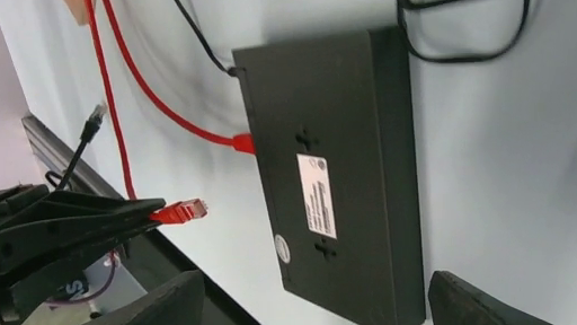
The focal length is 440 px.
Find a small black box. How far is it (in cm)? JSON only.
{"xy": [328, 102], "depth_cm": 22.4}
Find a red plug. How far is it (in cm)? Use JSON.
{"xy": [185, 211], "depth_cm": 30.4}
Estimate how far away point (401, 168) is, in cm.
22.1
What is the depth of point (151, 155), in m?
0.466
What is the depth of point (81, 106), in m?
0.575
